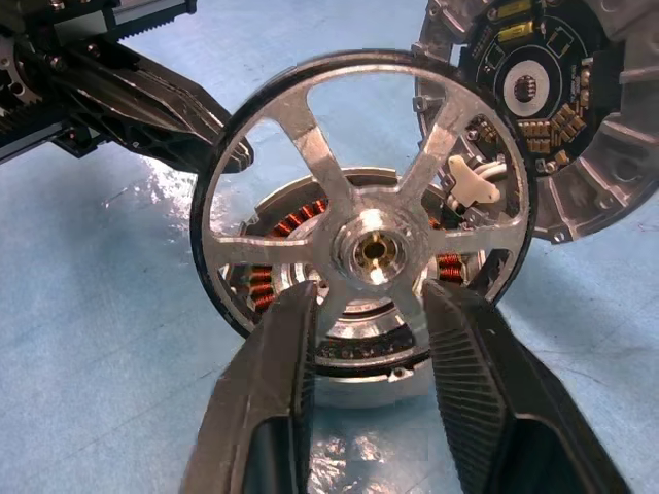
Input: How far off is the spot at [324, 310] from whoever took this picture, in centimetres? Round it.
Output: Roughly 10 cm.
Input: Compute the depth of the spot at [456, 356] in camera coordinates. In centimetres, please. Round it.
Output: Roughly 8 cm.
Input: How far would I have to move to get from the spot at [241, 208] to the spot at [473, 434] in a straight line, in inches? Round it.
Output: Roughly 7 in.
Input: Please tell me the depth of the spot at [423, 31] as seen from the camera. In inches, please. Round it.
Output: Roughly 6 in.
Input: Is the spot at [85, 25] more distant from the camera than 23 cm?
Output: Nope.
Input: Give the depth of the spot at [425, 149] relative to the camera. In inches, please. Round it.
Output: Roughly 4 in.
